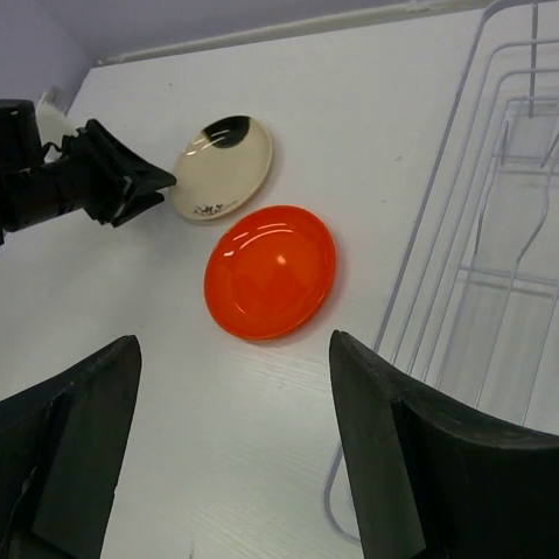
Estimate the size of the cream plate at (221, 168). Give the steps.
Actual span ≈ 15.0 cm
Edge pixels: (177, 211), (262, 126)
Span in pixels = √((262 − 177)² + (211 − 126)²) = 120 px
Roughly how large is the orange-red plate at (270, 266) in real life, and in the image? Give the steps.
Actual span ≈ 15.0 cm
Edge pixels: (219, 324), (321, 222)
Span in pixels = √((321 − 219)² + (324 − 222)²) = 144 px
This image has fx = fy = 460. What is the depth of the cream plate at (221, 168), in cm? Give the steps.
Distance = focal length × actual span ÷ span in pixels = 460 × 15.0 ÷ 120 = 57.5 cm
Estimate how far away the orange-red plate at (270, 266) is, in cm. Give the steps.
Distance = focal length × actual span ÷ span in pixels = 460 × 15.0 ÷ 144 = 47.9 cm
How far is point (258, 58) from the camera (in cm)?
64.2
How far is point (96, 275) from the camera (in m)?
0.633
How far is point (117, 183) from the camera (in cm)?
50.1
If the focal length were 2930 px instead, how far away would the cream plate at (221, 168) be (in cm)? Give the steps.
Distance = focal length × actual span ÷ span in pixels = 2930 × 15.0 ÷ 120 = 366.2 cm
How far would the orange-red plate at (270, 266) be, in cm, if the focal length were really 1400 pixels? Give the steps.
Distance = focal length × actual span ÷ span in pixels = 1400 × 15.0 ÷ 144 = 145.8 cm
